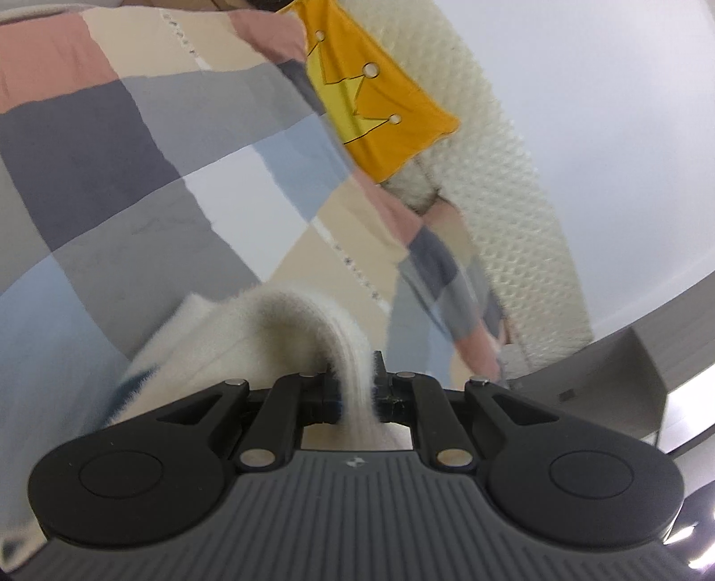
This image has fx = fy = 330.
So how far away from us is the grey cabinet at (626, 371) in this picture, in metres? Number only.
1.357
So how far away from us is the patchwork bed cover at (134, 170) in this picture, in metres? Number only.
0.279
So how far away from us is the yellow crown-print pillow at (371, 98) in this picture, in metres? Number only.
0.849
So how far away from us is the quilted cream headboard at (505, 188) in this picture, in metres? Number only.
1.069
